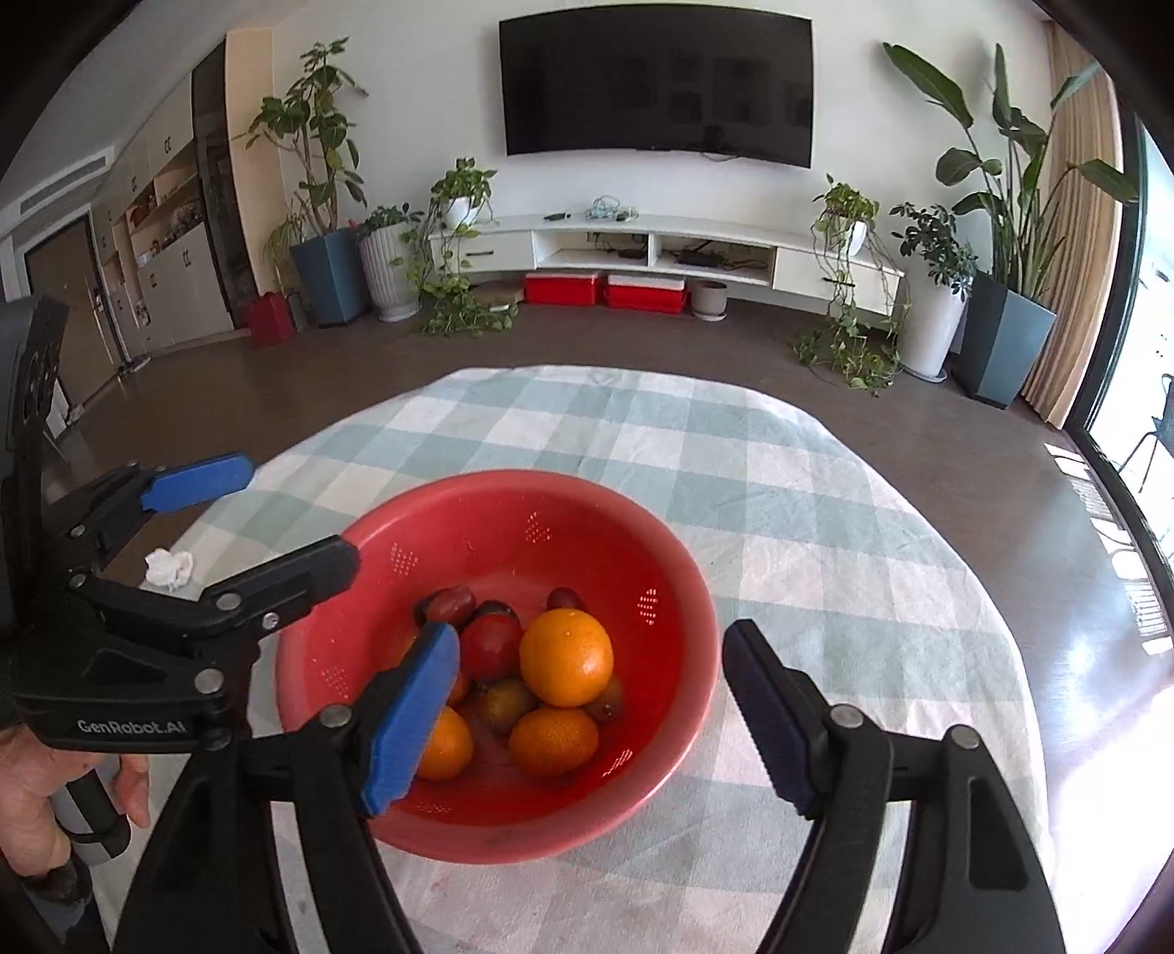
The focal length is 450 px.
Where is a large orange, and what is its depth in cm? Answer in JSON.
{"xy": [564, 654], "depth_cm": 16.6}
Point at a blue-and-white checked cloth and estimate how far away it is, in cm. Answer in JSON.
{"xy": [800, 541], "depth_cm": 27.7}
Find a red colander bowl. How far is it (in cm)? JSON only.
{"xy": [511, 534], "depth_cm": 25.4}
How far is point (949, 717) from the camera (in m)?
0.174
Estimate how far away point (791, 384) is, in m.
1.403
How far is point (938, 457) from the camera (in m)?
1.123
